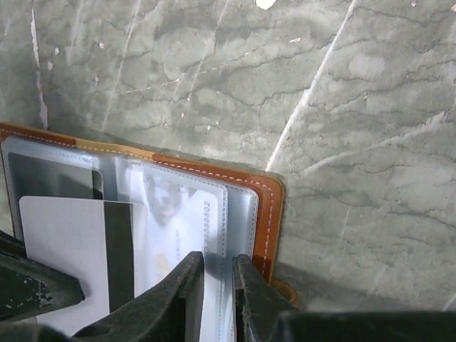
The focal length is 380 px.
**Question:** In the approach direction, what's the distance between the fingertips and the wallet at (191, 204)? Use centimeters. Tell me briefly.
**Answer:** 1.7 centimetres or so.

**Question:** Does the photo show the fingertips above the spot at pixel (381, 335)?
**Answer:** Yes.

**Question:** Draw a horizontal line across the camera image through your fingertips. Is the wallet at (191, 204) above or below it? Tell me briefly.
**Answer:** In the camera image, the wallet at (191, 204) is above the fingertips.

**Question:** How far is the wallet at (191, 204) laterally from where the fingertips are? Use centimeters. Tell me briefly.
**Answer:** It comes to 1.3 centimetres left.

